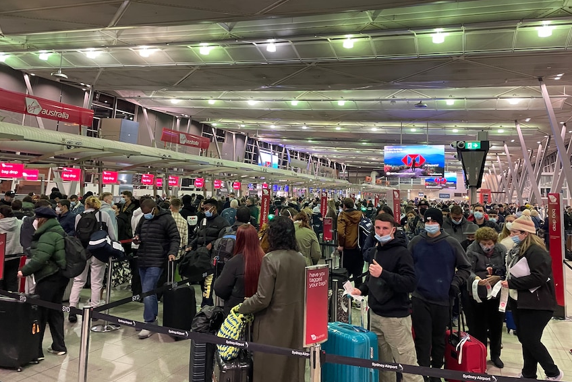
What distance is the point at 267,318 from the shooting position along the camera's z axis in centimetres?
288

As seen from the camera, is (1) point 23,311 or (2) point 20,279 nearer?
(1) point 23,311

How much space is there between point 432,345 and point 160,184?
1753 cm

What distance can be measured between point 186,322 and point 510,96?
1658 centimetres

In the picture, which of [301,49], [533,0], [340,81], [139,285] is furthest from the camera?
[340,81]

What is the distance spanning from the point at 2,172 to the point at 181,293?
401 inches

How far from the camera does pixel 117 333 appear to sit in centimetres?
513

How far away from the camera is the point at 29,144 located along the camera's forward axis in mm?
8402

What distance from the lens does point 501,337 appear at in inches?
191

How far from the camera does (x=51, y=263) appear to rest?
4.29 metres

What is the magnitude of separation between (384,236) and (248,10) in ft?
23.0

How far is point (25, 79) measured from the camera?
632 inches

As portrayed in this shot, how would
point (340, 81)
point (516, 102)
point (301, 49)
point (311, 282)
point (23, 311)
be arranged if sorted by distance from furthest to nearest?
point (516, 102)
point (340, 81)
point (301, 49)
point (23, 311)
point (311, 282)

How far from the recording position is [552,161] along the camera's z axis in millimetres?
36206

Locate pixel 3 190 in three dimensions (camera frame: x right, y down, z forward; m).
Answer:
(-11.62, -0.01, 15.41)

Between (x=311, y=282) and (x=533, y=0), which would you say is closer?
(x=311, y=282)

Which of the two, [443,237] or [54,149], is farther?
[54,149]

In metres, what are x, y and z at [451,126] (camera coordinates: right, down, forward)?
(10.05, -3.91, 22.72)

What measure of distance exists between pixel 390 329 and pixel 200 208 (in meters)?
6.90

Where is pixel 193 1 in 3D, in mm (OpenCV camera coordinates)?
(-1979, -4082, 8062)

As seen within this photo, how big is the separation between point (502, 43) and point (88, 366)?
461 inches

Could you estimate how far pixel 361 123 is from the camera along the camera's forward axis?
2329 centimetres

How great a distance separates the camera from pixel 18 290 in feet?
17.3
